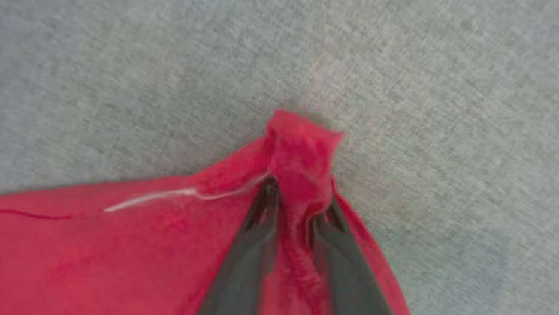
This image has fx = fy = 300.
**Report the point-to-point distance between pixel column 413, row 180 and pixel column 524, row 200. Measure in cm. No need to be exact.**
Roughly 3 cm

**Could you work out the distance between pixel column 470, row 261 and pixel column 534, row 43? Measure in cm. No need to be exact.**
Roughly 7 cm

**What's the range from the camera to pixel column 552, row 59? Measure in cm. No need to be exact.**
Roughly 8 cm

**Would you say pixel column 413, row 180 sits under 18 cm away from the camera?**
Yep

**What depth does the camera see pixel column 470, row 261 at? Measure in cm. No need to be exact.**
Roughly 9 cm

